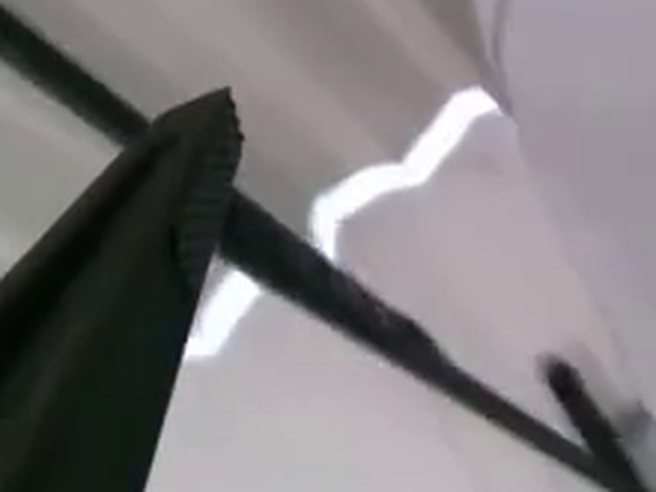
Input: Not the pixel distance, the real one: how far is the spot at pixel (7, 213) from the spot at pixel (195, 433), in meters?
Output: They're about 0.43 m apart.
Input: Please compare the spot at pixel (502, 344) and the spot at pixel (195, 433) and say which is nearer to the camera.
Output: The spot at pixel (502, 344) is closest.
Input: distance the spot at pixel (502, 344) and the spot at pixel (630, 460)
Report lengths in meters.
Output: I'd say 0.23 m.
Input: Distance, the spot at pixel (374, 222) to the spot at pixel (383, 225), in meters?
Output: Close to 0.02 m.
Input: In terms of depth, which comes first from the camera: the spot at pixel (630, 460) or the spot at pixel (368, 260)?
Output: Looks like the spot at pixel (630, 460).
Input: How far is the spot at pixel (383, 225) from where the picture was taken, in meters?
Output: I'd estimate 1.48 m.
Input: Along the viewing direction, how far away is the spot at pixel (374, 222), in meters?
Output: Approximately 1.50 m.
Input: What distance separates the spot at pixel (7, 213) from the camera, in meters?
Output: It's about 1.32 m away.
